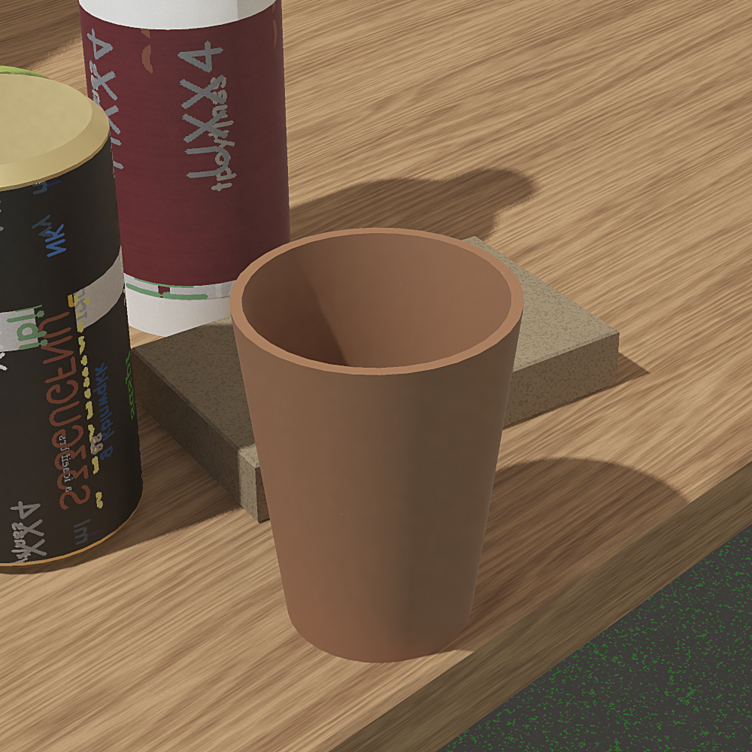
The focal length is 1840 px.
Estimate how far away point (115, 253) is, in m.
0.483
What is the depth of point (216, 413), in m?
0.536
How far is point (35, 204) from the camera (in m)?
0.450
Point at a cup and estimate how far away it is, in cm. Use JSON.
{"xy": [377, 437], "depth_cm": 42.6}
